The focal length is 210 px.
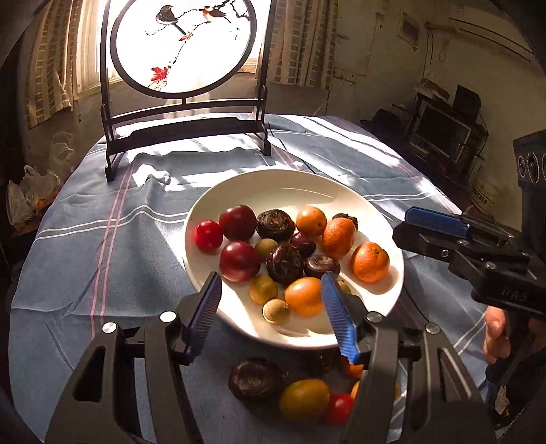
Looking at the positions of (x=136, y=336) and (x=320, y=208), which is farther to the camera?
(x=320, y=208)

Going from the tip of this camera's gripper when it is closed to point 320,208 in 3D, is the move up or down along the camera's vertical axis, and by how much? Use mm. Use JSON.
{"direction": "up", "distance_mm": 59}

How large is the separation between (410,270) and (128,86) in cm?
128.3

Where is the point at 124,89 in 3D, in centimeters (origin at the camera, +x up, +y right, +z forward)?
(68.9, -74.8, 70.6)

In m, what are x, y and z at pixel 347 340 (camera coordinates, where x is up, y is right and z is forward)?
(-0.047, 0.031, 0.073)

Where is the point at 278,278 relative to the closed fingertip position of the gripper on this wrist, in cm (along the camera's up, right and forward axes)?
(-1.5, 0.7, 5.6)

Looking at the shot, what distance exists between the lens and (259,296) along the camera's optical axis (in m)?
0.175

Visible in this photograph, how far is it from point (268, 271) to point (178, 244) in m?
0.120

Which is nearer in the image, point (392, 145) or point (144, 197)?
point (144, 197)

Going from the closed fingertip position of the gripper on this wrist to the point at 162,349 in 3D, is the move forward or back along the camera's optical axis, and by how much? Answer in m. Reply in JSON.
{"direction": "back", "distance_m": 0.075}

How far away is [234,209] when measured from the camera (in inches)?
9.04

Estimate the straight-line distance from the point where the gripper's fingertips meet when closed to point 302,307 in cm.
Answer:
6.0

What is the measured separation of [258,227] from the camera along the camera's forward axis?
9.46 inches

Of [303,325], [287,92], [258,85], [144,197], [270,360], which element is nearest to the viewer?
[270,360]

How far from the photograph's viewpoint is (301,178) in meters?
0.319

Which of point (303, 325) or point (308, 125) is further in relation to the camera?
point (308, 125)

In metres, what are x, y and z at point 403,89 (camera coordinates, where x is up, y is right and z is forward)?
(1.055, 1.035, 1.143)

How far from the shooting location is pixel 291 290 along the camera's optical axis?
176 millimetres

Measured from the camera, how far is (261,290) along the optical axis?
0.577 ft

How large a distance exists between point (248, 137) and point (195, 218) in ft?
1.183

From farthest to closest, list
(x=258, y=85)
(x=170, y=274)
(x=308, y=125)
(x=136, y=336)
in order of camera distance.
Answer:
(x=308, y=125) > (x=258, y=85) > (x=170, y=274) > (x=136, y=336)

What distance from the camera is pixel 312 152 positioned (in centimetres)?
48.2

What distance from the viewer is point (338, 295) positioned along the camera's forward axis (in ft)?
0.309

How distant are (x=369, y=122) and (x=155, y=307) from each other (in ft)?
4.915

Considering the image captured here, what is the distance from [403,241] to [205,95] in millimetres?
1138

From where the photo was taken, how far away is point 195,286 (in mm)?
163

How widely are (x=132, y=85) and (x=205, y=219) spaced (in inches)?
12.47
